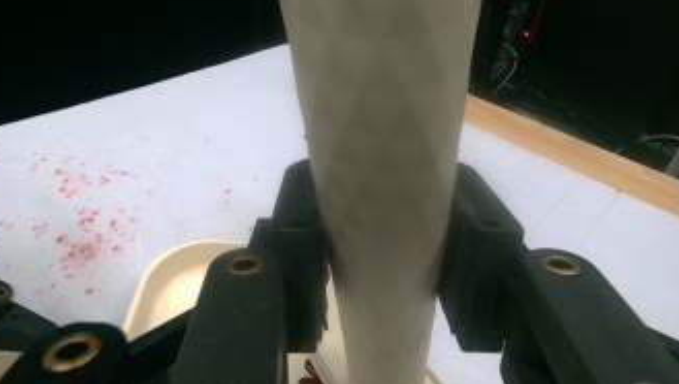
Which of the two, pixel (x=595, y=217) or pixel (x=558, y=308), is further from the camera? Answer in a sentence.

It's pixel (x=595, y=217).

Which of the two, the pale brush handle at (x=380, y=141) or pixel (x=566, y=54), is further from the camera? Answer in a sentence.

It's pixel (x=566, y=54).

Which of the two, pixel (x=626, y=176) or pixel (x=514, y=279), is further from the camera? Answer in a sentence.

It's pixel (x=626, y=176).

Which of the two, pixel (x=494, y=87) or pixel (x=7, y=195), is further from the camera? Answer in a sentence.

It's pixel (x=494, y=87).

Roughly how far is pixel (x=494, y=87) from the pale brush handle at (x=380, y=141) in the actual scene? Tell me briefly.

Straight line: 72.4 inches.

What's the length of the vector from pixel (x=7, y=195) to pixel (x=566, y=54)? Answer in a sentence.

That's roughly 70.1 inches.

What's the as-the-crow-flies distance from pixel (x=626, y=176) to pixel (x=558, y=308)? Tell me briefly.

~16.3 inches

